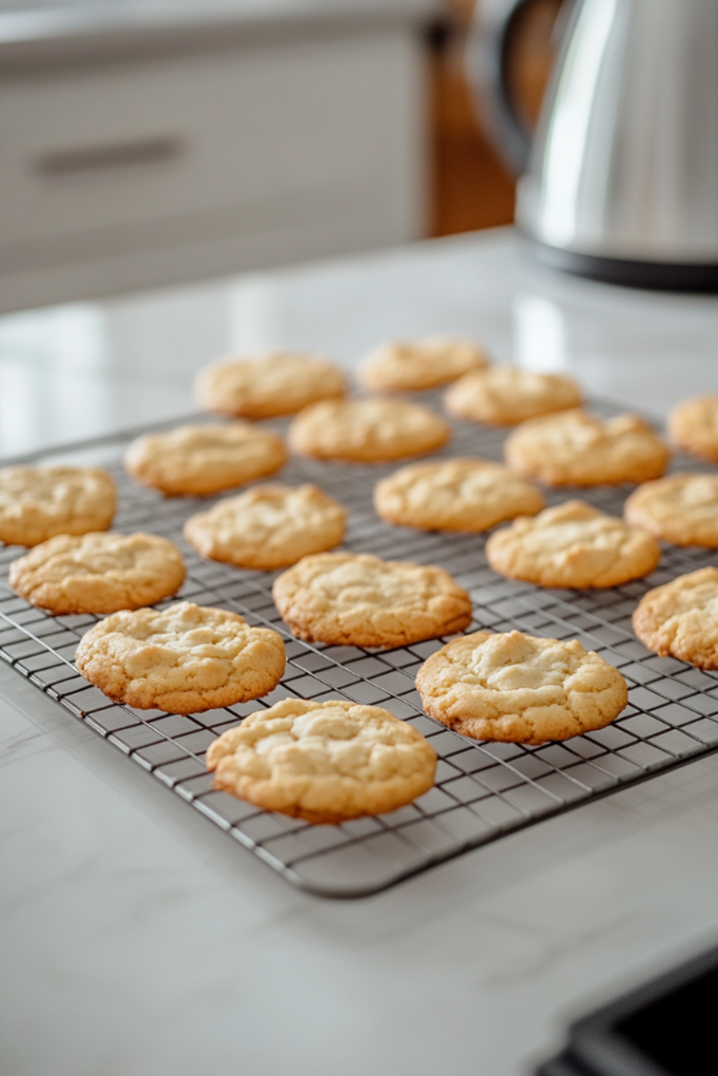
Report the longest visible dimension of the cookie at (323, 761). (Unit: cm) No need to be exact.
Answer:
I'd put the cookie at (323, 761) at 7 cm.
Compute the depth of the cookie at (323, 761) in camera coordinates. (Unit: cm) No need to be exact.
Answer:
The camera is 60 cm from the cookie at (323, 761).
